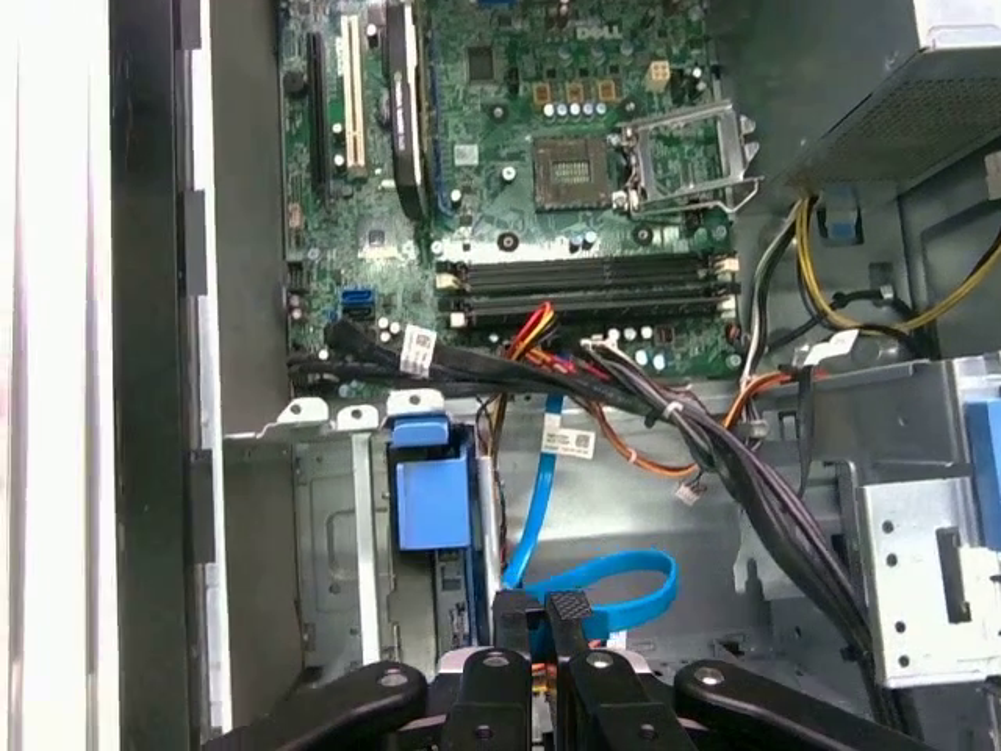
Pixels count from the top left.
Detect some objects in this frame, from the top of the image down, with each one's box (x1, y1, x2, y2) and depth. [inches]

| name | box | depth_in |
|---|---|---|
| green motherboard | [280, 0, 741, 379] | 13.5 |
| blue plastic latch | [818, 185, 863, 246] | 14.1 |
| yellow cable | [796, 199, 1001, 332] | 12.7 |
| black cable bundle | [291, 321, 649, 415] | 11.1 |
| black cable bundle | [616, 365, 904, 729] | 9.2 |
| blue flat cable | [502, 394, 563, 588] | 10.5 |
| blue plastic latch | [965, 399, 1001, 551] | 7.3 |
| blue plastic latch | [391, 416, 472, 551] | 7.4 |
| metal drive bracket | [860, 479, 1001, 688] | 7.4 |
| blue flat cable | [526, 549, 679, 640] | 6.4 |

